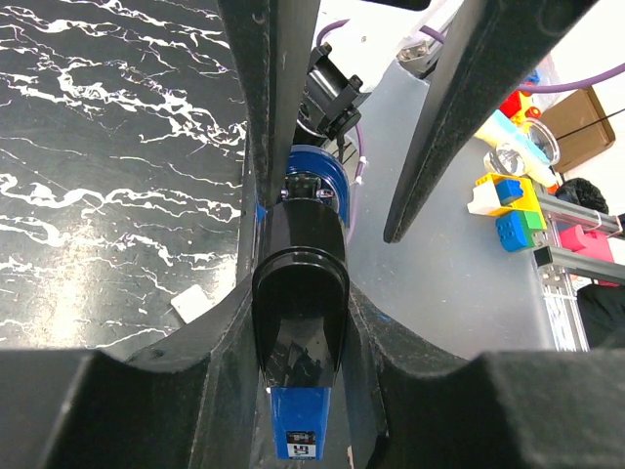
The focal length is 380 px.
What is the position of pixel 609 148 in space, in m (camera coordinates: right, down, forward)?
(1.608, -0.473, 1.995)

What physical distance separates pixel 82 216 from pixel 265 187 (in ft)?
1.090

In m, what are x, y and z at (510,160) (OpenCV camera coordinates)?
(0.367, -0.138, 0.680)

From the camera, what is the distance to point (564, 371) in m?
0.032

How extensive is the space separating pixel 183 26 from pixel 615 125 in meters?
2.335

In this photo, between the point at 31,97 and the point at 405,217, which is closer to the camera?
the point at 405,217

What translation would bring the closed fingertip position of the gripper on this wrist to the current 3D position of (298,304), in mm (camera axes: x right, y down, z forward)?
(0, 0, -44)

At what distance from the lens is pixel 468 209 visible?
631 millimetres

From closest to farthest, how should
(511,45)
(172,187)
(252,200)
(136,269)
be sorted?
(511,45), (136,269), (172,187), (252,200)

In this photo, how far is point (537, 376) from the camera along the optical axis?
3.2cm

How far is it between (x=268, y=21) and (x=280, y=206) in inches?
1.99

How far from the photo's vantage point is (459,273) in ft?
1.878

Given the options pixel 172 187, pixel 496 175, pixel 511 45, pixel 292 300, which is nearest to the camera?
pixel 511 45

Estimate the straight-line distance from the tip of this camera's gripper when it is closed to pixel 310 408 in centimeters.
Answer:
5.0

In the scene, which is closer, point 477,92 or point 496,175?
point 477,92

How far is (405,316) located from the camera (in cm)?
50.3

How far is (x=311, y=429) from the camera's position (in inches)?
6.63

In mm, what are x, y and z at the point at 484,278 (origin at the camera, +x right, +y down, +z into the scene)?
(279, 64, 593)

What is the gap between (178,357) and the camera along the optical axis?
0.239ft

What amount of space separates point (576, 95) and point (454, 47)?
2639mm

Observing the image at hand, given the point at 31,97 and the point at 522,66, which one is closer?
the point at 522,66

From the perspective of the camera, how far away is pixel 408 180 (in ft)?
0.368

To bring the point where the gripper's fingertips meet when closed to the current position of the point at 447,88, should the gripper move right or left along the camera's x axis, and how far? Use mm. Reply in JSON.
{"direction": "right", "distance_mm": 36}

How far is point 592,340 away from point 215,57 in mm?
811

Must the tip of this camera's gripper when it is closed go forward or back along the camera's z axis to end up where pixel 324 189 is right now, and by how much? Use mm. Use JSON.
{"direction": "back", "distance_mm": 22}

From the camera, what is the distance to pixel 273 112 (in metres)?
0.106

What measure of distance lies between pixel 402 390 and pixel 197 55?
1.864 ft
